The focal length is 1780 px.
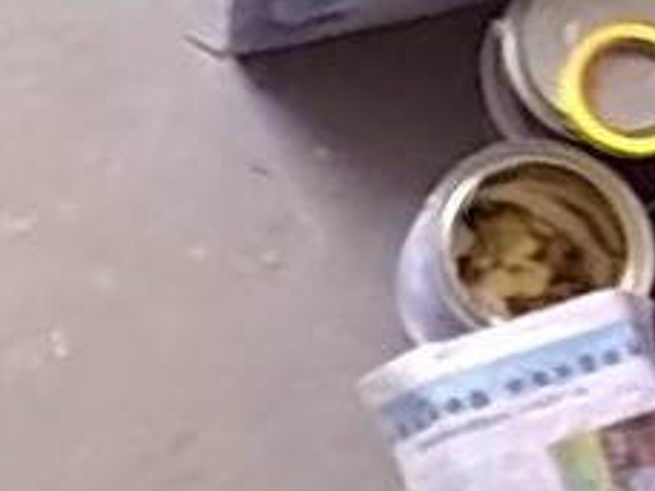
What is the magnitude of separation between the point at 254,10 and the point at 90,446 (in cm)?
35.8

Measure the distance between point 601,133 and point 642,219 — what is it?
0.232 feet

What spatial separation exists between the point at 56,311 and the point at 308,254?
0.202 m

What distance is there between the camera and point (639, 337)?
1140mm

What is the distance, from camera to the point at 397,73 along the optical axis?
142.5cm

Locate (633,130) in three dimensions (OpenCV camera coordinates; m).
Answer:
(0.218, -0.082, 1.283)

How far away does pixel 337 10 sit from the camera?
4.572ft

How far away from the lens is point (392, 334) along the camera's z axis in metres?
1.364

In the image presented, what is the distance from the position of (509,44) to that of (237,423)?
0.350 meters

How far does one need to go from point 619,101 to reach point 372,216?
0.221 metres

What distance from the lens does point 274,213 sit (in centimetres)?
140.5

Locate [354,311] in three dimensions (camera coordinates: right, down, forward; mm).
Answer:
(21, 51, 1371)

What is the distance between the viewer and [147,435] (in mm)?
1342

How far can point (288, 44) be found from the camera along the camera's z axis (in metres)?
1.427

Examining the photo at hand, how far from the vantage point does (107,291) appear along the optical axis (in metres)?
1.363

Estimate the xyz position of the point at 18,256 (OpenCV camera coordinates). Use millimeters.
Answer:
(-238, 9, 1361)

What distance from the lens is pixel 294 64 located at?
1439mm

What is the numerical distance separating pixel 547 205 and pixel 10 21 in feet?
1.492
